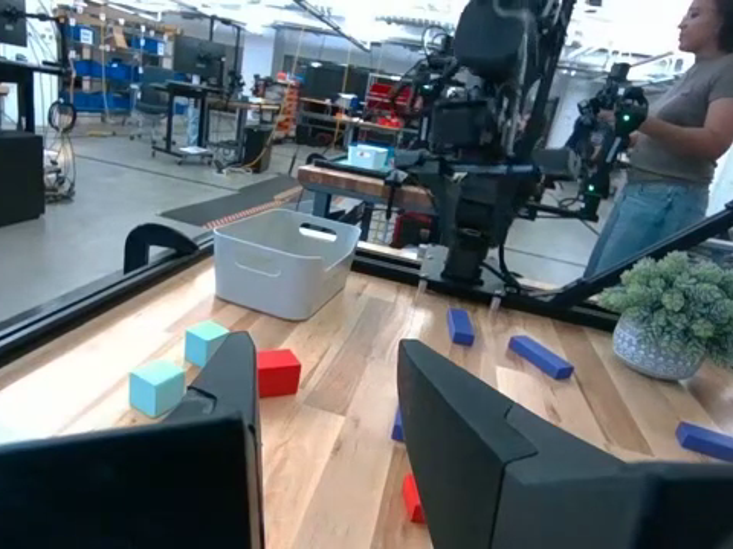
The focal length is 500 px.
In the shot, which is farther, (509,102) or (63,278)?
(63,278)

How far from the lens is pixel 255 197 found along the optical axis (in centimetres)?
423.3

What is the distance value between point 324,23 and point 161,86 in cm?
160.8

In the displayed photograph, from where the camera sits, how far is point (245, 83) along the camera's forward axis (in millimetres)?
4461

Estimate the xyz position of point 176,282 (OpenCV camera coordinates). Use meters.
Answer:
(-0.236, 0.011, 0.596)

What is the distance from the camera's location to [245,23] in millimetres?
4324

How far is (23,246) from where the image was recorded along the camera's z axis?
270.9 cm

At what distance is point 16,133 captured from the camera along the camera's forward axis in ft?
9.42

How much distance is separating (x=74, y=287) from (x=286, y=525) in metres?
2.53

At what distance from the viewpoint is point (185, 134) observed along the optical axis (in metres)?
4.82

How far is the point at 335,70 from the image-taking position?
427.8 cm

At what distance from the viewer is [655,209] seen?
1754mm

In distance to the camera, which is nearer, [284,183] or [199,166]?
[284,183]

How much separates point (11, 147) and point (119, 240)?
0.83 metres

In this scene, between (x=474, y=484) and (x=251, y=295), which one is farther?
(x=251, y=295)

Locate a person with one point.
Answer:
[687, 130]

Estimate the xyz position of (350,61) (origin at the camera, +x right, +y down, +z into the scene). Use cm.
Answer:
(-14.4, -181.8, 423.5)

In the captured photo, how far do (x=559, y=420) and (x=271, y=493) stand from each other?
29.1 cm
